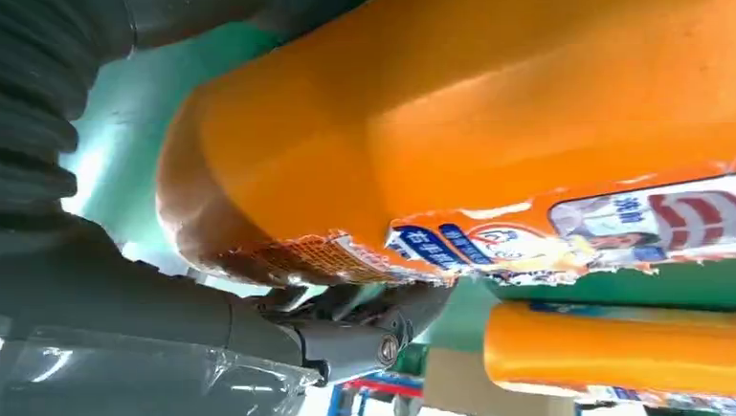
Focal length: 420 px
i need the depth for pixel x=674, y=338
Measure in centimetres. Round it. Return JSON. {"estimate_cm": 27}
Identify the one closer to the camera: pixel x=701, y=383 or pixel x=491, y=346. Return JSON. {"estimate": "pixel x=701, y=383"}
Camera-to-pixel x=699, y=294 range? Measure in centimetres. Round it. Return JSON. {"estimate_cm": 27}
